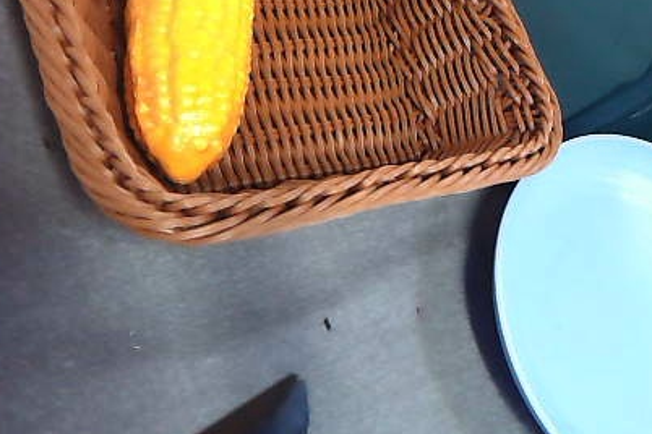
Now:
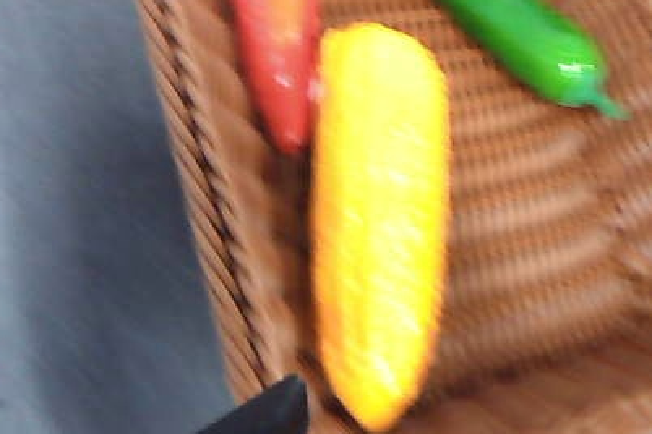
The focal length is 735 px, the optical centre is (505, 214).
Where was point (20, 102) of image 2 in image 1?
out of view
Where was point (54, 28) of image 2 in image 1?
out of view
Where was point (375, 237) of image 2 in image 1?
[186, 15]
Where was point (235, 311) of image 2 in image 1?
[58, 47]
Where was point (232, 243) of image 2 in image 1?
out of view
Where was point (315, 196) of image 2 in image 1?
out of view
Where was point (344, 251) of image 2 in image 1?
[157, 25]
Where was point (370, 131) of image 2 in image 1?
out of view
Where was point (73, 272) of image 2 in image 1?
out of view
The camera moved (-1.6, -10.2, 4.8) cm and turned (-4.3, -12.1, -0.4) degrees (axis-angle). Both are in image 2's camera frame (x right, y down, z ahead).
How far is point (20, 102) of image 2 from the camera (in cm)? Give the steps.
Match in image 1: out of view, so can't triangulate
Depth ≈ 27.2 cm
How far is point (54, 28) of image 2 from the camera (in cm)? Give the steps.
Match in image 1: out of view, so can't triangulate
Depth ≈ 28.5 cm
